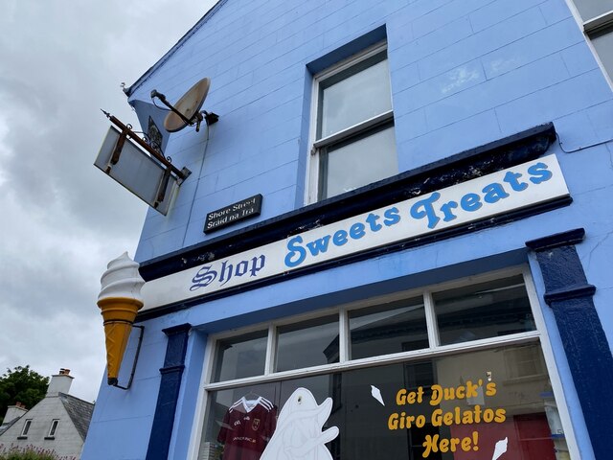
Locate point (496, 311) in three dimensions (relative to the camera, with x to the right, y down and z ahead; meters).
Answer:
(1.29, 0.55, 3.04)

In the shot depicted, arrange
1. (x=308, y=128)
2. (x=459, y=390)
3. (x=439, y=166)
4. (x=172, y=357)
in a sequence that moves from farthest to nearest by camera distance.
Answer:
(x=308, y=128), (x=172, y=357), (x=439, y=166), (x=459, y=390)

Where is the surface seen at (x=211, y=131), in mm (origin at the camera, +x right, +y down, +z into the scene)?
(-1291, -1330, 6078)

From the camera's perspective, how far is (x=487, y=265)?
3.13 metres

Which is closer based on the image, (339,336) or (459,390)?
(459,390)

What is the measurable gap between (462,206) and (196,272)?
268 centimetres

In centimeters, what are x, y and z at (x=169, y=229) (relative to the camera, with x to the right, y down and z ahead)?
(-167, -1, 545)

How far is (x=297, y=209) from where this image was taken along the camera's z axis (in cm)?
420

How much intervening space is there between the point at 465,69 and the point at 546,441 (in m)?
3.14

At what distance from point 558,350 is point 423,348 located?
87cm

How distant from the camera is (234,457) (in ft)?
11.9

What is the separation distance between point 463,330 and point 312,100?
3550 mm

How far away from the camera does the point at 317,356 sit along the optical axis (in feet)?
12.0

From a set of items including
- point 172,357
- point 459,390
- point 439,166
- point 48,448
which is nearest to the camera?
point 459,390

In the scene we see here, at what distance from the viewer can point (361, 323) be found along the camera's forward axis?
362 centimetres

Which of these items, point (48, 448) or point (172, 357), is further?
point (48, 448)

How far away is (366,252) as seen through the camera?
3.56 m

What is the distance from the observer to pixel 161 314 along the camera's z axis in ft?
15.2

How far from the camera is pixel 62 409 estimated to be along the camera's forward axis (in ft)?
70.8

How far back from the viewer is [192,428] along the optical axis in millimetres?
3869

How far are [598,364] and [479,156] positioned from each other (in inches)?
63.7

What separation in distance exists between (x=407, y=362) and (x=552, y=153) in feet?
5.84

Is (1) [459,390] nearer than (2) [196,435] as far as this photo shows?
Yes
